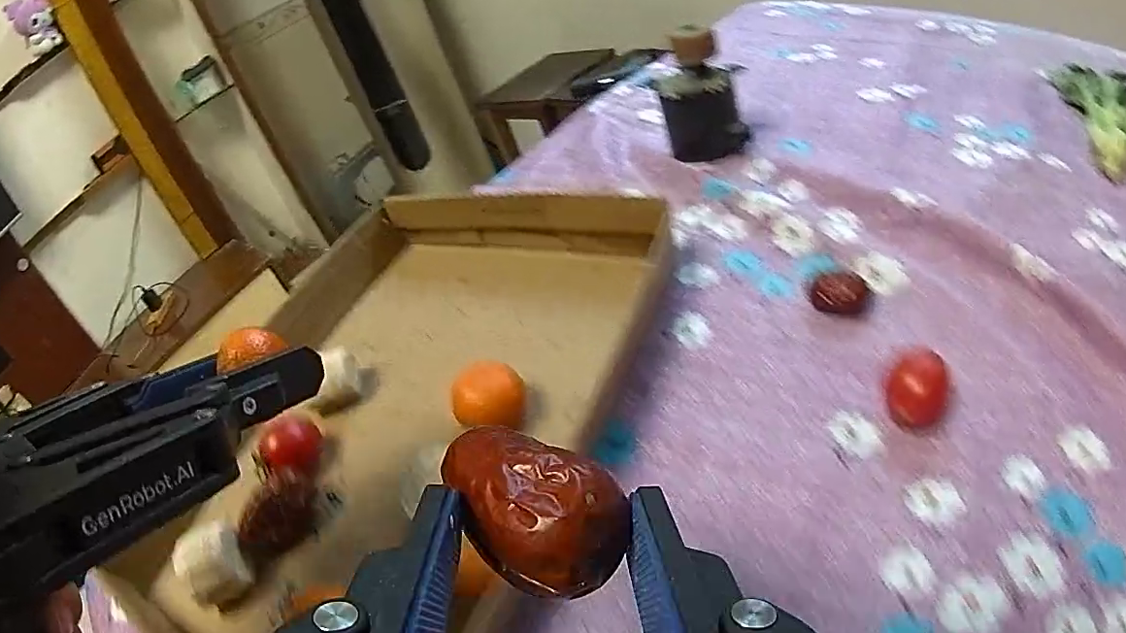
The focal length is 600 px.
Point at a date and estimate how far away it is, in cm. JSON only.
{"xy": [538, 522], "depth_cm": 10.6}
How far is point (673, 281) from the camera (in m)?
0.310
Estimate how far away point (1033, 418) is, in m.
0.177
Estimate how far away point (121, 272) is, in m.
1.671
